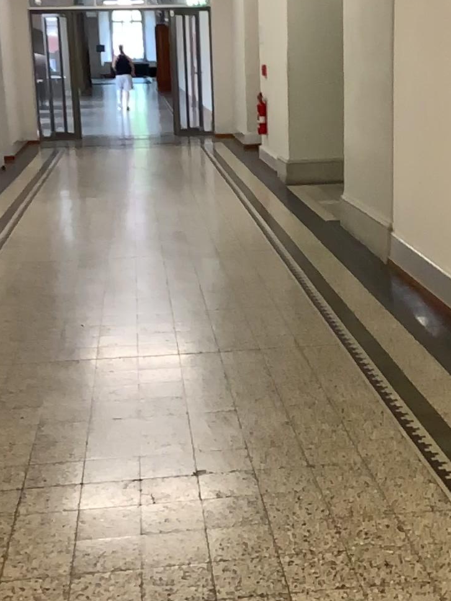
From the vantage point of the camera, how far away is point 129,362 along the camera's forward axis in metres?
4.73

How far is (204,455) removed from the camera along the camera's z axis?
3656 mm

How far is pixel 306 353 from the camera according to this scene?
4803 millimetres

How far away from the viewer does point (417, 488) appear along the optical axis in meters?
3.33

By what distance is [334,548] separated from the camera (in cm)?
296

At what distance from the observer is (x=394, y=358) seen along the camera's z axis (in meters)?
4.71

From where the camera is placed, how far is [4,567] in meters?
2.92
